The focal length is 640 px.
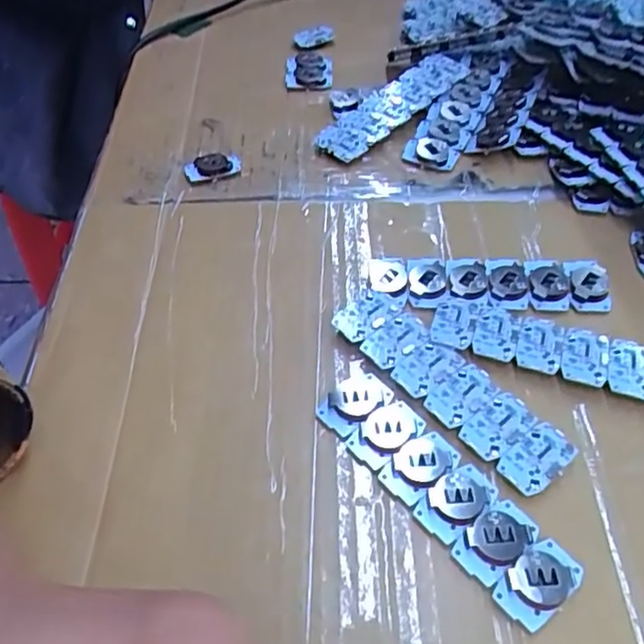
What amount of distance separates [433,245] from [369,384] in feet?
0.296

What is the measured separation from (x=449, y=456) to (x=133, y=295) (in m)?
0.164

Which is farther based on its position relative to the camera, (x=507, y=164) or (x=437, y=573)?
(x=507, y=164)

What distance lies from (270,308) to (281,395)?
0.142ft

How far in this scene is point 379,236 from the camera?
1.049 ft

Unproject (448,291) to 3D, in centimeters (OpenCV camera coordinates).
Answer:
(5.7, -1.4, 28.7)

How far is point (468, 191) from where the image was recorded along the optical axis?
33.9cm

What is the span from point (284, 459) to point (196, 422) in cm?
3.9

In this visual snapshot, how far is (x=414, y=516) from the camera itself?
0.740ft

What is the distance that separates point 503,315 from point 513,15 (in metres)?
0.256

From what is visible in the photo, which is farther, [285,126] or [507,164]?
[285,126]

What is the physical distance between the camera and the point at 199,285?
11.75 inches

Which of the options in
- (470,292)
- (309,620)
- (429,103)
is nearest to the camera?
(309,620)

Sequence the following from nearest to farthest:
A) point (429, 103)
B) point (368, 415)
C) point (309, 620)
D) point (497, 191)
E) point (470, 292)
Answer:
point (309, 620)
point (368, 415)
point (470, 292)
point (497, 191)
point (429, 103)

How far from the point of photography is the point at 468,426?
0.243 metres

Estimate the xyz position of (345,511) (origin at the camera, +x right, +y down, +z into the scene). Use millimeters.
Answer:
(8, 68, 229)

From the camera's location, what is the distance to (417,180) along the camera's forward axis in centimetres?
34.6

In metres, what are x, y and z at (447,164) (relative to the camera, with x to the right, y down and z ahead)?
(0.069, -0.087, 0.349)

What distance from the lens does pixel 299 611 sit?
0.206 m

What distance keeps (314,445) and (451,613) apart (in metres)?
0.077

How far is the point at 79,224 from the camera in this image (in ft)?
1.100

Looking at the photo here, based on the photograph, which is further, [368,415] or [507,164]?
[507,164]

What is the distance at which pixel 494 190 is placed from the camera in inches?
13.31
